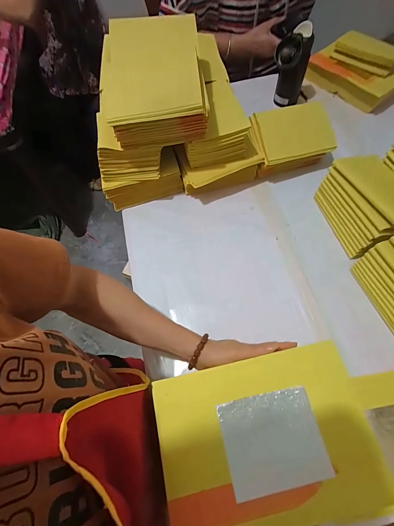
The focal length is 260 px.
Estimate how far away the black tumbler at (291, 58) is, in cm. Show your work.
Opposite edges: (302, 21), (281, 107)
Real size ≈ 22.3 cm
Size in pixels = √((302 − 281)² + (107 − 21)²) = 89 px
Depth = focal length × real size / size in pixels = 260 × 22.3 / 89 = 65.1 cm
